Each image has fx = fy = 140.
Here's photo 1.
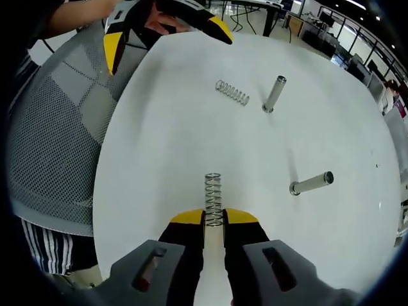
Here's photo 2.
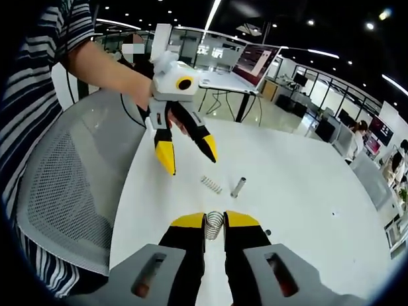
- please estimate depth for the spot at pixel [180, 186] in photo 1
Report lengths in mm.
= 134
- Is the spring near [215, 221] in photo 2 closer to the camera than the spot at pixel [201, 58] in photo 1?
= yes
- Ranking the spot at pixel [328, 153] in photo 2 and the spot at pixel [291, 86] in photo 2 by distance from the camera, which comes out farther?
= spot at pixel [291, 86] in photo 2
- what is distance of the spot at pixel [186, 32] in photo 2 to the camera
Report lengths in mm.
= 3651
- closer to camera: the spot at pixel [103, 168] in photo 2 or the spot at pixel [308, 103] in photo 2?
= spot at pixel [103, 168] in photo 2
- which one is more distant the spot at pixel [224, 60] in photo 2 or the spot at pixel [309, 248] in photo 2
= spot at pixel [224, 60] in photo 2
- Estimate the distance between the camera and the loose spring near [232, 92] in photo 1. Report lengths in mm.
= 178
